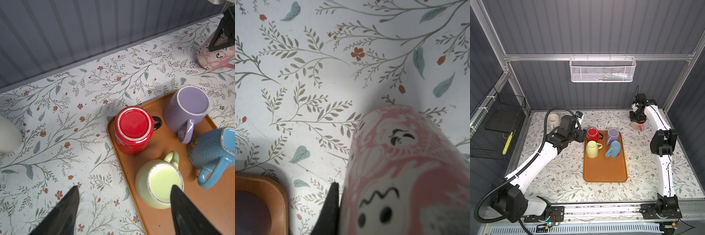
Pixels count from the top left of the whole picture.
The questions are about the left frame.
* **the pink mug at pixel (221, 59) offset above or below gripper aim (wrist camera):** up by 6.0 cm
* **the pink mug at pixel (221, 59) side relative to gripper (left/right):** right
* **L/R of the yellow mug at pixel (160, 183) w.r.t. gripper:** right
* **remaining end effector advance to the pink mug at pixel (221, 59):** 33.4 cm
